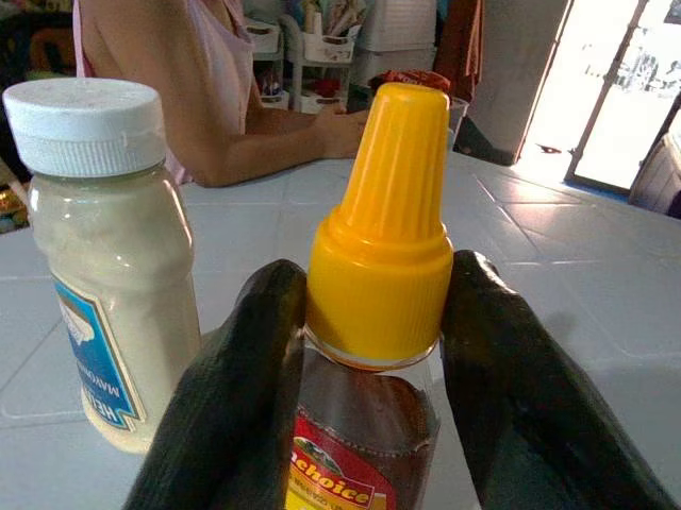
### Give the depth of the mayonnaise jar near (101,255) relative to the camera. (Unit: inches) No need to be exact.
Approx. 5in

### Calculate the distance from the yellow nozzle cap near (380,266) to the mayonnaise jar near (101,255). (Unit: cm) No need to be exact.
Approx. 10cm

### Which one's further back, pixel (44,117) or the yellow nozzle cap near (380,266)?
Pixel (44,117)

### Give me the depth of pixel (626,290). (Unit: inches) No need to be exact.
Approx. 14in

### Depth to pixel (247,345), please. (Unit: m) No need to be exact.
Approx. 0.07m

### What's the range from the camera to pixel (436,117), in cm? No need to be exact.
Approx. 7cm

